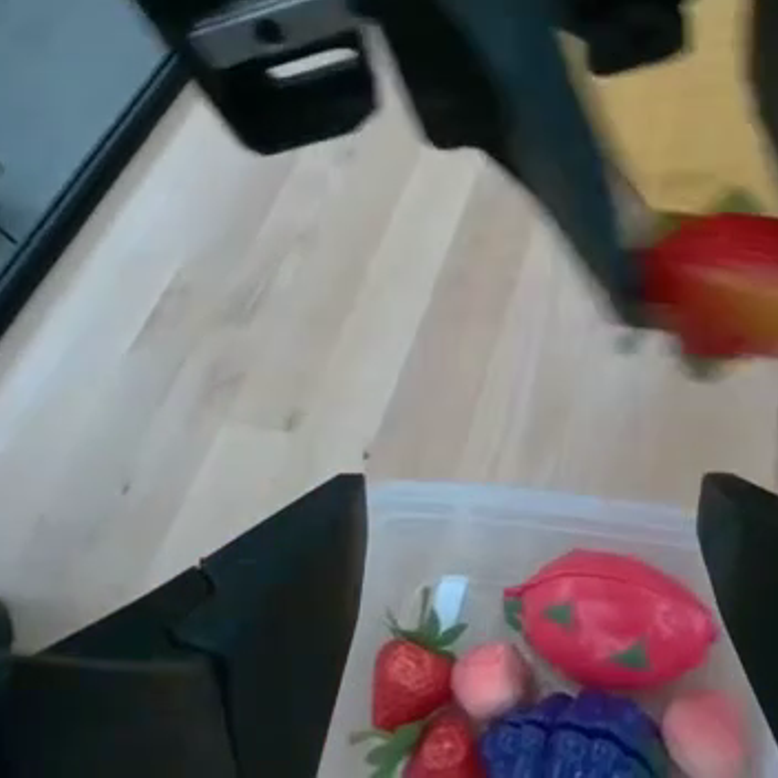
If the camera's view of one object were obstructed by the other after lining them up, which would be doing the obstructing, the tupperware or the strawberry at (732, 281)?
The strawberry.

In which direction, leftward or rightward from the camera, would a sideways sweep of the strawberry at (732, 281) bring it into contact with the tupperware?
Leftward.

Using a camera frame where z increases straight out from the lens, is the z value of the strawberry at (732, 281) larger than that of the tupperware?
No.

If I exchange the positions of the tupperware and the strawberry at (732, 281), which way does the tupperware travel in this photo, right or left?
Right.

